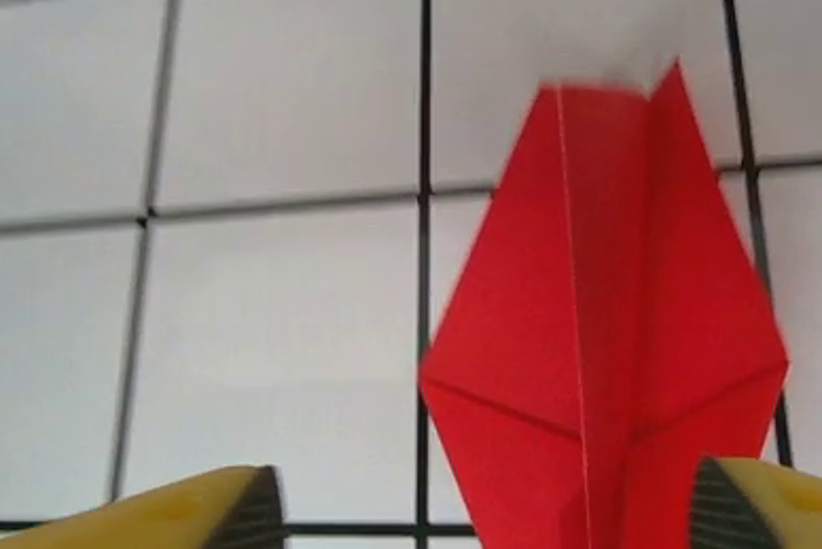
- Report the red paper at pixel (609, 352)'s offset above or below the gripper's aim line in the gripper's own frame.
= down: 0.066 m
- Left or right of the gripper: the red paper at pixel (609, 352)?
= right
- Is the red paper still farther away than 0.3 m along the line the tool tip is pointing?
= no
